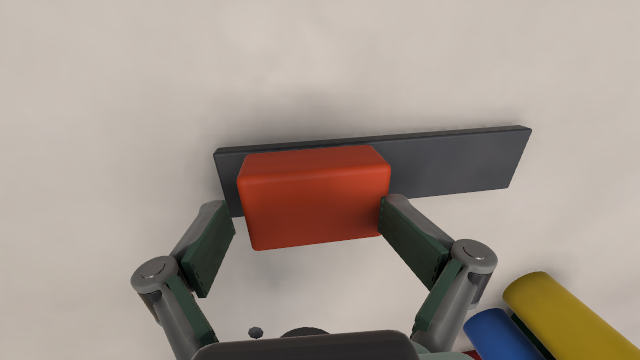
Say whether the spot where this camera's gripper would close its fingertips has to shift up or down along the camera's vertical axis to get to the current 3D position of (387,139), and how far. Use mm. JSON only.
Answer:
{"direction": "up", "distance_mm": 45}

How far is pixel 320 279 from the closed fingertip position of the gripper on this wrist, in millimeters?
119

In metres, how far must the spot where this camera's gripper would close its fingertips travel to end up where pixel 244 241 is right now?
0.085

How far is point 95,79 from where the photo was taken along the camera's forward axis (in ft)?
0.403

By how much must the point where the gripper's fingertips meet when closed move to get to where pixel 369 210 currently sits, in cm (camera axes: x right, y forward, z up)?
(3.3, -0.7, 0.1)

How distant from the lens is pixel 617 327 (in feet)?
1.257

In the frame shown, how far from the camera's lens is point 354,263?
22.0 cm

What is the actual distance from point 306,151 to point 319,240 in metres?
0.053

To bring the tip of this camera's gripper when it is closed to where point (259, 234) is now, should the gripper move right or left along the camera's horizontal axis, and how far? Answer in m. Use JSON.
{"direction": "left", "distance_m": 0.029}

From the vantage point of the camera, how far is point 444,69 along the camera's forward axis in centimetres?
14.5

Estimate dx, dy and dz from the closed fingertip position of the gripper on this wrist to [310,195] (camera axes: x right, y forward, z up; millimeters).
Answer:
(0, -17, 11)

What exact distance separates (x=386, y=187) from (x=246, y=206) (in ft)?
0.244

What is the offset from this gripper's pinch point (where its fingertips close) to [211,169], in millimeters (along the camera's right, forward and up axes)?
(-69, 20, 26)

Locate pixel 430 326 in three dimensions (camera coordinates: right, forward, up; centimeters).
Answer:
(3.3, 6.8, -4.3)

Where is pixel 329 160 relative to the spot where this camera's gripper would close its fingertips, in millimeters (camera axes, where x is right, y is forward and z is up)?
(10, -11, 29)

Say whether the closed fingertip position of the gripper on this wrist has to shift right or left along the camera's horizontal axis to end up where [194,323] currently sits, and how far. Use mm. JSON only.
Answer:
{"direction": "left", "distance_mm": 33}

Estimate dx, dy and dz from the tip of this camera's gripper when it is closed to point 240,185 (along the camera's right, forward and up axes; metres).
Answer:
(-0.034, -0.025, 0.016)

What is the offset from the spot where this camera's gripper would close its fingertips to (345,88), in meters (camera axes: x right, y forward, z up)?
(0.021, 0.007, 0.076)

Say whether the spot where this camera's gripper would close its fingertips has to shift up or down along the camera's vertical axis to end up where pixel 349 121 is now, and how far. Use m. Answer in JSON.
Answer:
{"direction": "up", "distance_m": 0.058}

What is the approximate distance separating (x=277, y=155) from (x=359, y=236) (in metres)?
0.068
